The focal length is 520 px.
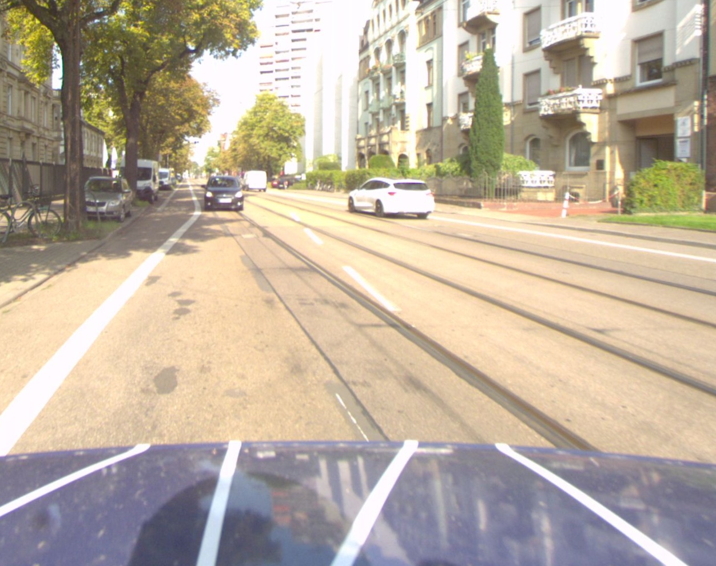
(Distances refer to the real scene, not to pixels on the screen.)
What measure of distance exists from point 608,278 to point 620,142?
1883 cm

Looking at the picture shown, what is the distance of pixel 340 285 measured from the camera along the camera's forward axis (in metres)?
7.81

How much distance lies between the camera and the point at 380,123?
50699mm

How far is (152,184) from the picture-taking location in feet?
84.0

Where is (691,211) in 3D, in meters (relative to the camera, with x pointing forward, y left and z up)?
(22.06, -11.57, 2.84)

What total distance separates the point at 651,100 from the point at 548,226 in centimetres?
942

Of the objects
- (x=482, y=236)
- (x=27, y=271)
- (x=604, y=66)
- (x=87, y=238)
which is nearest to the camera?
(x=27, y=271)

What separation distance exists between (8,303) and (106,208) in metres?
9.68

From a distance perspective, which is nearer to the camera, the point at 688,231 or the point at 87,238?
the point at 87,238

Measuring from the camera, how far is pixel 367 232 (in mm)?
14773

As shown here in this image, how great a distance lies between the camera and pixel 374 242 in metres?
12.7

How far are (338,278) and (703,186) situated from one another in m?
18.8

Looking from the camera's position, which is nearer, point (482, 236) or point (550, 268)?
point (550, 268)

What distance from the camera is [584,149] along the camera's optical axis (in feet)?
92.3

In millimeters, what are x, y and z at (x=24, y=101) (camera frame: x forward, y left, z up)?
(33027, 24993, 13128)

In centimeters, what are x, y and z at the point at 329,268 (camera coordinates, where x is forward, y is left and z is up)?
(913, 58, 25)

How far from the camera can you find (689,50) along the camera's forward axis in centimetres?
2187

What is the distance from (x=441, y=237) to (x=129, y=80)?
52.0ft

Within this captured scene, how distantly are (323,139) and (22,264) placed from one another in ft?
236

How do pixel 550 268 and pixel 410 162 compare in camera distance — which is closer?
pixel 550 268

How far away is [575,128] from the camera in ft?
90.9

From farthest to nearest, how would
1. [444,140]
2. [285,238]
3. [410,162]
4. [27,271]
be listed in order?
[410,162]
[444,140]
[285,238]
[27,271]

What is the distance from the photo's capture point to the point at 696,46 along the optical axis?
71.0ft
